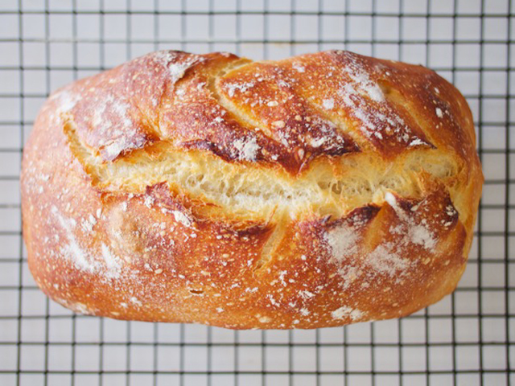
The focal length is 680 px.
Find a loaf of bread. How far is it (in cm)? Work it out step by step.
Pixel: (253, 189)
Edges: (24, 195), (481, 182)
Size in pixels = √((481 − 24)² + (195 − 182)²) = 457 px
Real size ≈ 22.5 cm
Depth = focal length × real size ÷ size in pixels = 680 × 22.5 ÷ 457 = 33.5 cm
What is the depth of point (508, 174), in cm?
44.4
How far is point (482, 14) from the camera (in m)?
0.441
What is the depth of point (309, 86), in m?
0.338
